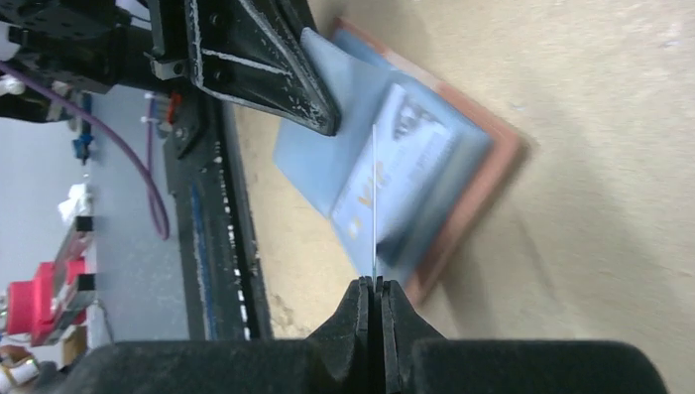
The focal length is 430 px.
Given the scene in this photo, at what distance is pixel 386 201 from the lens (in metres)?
0.21

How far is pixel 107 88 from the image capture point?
0.43 m

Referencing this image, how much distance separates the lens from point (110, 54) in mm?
421

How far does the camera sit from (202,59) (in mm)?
233

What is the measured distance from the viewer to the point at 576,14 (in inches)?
6.38

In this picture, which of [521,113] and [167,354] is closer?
[167,354]

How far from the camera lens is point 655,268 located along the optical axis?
0.449ft

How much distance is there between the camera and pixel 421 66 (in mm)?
224

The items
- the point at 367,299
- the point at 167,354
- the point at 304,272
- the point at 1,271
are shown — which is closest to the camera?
the point at 167,354

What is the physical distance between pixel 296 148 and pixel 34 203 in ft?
8.91

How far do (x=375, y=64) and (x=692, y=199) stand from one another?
0.16 m

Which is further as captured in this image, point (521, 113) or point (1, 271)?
point (1, 271)

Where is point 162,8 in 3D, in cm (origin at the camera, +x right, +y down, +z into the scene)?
(-9.2, -9.4, 22.2)

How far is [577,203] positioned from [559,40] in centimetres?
6.7

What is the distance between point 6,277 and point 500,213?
273.4 cm

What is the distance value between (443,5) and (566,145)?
3.97 inches

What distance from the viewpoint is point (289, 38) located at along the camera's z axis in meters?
0.21

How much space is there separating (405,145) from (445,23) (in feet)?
0.22

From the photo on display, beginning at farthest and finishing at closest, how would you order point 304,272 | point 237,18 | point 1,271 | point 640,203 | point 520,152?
point 1,271 > point 304,272 > point 237,18 > point 520,152 > point 640,203

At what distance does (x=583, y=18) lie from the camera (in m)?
0.16

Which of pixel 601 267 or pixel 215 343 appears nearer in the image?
pixel 215 343

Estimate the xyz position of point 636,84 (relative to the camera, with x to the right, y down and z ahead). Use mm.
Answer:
(103, -40, 144)

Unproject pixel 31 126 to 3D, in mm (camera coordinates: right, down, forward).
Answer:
(-1830, -409, 2632)
